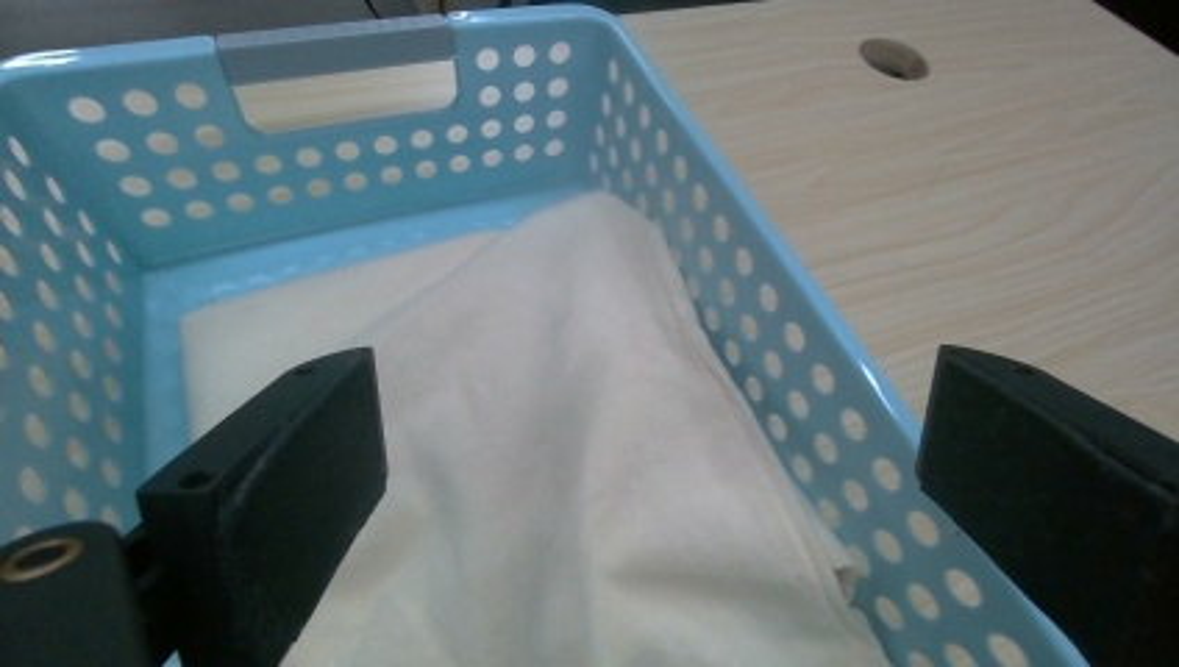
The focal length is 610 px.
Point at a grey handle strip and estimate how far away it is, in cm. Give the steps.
Pixel: (340, 48)
Endpoints: (222, 60), (451, 36)
Size in the image = sqrt((451 - 222)^2 + (60 - 36)^2) = 230 px
Physical size: about 7.8 cm
Depth = focal length * physical size / size in the image = 610 * 7.8 / 230 = 20.7 cm
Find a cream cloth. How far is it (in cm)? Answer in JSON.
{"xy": [590, 534], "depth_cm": 18.3}
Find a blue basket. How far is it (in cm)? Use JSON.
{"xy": [173, 209], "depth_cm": 23.1}
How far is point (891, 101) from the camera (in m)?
0.383
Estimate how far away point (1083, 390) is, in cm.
27.1
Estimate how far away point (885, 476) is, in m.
0.158
